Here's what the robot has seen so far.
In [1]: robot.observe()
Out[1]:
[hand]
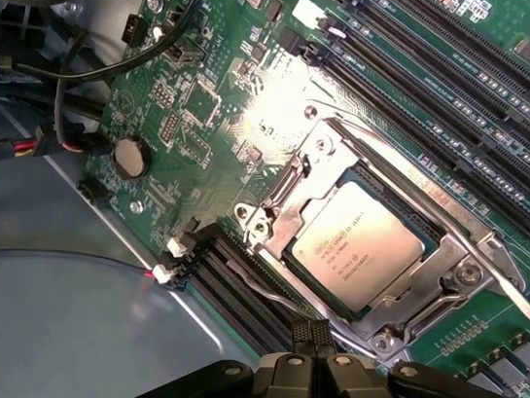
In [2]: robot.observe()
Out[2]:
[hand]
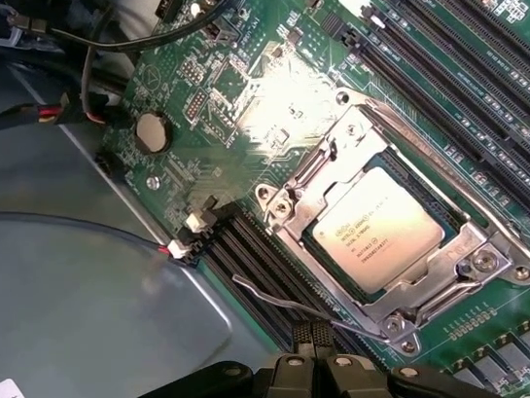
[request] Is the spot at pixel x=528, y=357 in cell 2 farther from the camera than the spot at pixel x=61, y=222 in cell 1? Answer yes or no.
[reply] no
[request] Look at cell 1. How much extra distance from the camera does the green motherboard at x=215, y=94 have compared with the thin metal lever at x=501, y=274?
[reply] 0.045 metres
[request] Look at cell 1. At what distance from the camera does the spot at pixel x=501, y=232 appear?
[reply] 0.125 metres
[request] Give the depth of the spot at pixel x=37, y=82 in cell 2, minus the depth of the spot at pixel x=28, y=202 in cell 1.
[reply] 0.035 metres
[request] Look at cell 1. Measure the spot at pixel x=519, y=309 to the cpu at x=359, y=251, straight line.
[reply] 0.059 metres
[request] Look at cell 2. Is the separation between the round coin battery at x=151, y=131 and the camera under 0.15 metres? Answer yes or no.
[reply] no
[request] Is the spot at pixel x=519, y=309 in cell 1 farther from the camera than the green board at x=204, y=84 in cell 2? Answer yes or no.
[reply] no
